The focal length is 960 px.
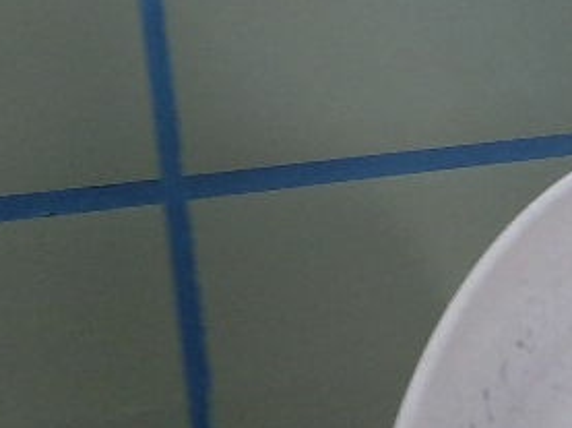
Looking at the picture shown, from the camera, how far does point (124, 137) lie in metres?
0.382

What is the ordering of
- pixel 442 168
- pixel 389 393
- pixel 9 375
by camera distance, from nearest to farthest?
pixel 9 375, pixel 389 393, pixel 442 168

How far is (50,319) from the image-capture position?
14.08 inches

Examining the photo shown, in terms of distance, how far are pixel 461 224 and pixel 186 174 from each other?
116mm

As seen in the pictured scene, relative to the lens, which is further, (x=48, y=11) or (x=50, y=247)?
(x=48, y=11)

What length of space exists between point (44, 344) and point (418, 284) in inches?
5.79

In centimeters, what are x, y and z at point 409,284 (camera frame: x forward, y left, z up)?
(38.9, -5.0, -2.8)

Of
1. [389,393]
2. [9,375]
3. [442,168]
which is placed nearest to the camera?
[9,375]

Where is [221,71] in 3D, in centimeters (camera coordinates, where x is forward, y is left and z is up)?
(39.8, 2.7, 5.9)

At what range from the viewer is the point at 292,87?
40.3cm

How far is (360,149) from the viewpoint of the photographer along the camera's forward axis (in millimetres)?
402

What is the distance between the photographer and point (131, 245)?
37.1cm

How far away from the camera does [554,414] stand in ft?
0.702

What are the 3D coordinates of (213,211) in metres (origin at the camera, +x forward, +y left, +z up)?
(0.381, 0.029, 0.001)

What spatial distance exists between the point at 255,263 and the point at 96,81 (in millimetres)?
97

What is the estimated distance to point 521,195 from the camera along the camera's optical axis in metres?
0.411

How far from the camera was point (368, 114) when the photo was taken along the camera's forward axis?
40.7 cm

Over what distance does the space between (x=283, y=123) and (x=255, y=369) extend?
10.1 centimetres

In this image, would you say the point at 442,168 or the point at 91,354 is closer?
the point at 91,354

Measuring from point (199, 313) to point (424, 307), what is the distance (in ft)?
0.297

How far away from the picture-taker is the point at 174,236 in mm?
375

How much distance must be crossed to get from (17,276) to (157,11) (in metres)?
0.124

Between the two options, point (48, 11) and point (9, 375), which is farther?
point (48, 11)
